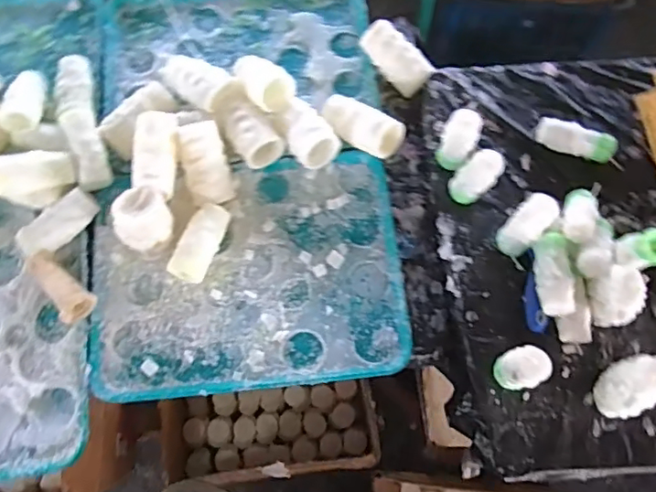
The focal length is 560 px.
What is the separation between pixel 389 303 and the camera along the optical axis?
790 mm

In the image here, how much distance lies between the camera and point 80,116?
0.819m

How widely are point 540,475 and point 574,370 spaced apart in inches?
5.46

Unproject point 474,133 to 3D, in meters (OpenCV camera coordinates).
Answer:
(0.194, -0.149, 0.742)

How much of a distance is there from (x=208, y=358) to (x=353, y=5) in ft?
2.085

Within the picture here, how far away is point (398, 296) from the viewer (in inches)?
30.63

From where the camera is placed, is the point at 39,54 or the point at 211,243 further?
the point at 39,54

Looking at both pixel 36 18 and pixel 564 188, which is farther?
pixel 36 18

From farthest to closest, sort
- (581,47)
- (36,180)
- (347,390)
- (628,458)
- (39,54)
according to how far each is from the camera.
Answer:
1. (581,47)
2. (347,390)
3. (39,54)
4. (36,180)
5. (628,458)

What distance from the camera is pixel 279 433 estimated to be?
128.7 cm

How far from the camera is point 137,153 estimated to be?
2.525 ft

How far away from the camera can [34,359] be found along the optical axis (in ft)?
2.448

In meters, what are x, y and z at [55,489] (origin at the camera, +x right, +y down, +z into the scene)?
(-0.477, 0.427, 0.960)

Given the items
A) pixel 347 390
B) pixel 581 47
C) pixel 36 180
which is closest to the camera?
pixel 36 180

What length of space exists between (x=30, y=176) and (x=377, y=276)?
20.23 inches

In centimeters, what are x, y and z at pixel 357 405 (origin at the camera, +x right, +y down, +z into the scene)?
(6.8, 37.1, 129.0)

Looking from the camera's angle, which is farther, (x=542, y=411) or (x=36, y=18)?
(x=36, y=18)

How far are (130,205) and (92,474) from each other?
572 millimetres

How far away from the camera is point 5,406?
0.720m

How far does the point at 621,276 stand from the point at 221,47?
697mm

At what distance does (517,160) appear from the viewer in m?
0.829

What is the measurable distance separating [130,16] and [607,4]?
48.11 inches

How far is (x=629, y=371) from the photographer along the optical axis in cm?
65.5
